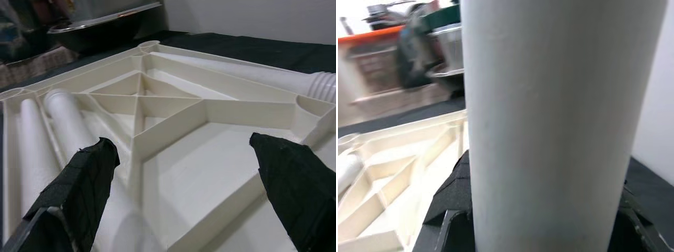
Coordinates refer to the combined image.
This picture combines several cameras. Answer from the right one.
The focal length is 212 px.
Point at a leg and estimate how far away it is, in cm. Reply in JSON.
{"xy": [558, 120], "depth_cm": 4.4}
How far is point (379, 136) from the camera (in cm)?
48.0
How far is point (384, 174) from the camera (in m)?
0.368
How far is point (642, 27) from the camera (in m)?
0.040
